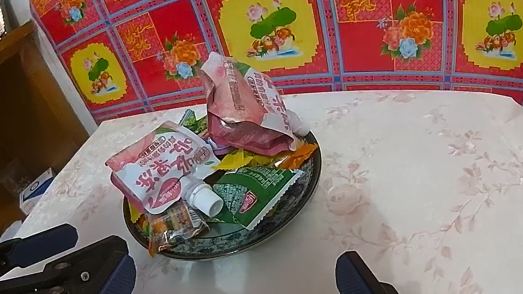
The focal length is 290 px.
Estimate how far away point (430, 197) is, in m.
0.17
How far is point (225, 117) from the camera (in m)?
0.17
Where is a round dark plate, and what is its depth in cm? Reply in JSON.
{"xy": [224, 238], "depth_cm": 20.0}
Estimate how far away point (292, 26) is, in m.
0.29
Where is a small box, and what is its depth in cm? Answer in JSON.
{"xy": [31, 194], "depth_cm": 55.0}
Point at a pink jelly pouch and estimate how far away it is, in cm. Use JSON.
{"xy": [248, 115], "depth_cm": 16.8}
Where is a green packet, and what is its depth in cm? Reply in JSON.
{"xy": [250, 192], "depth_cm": 17.6}
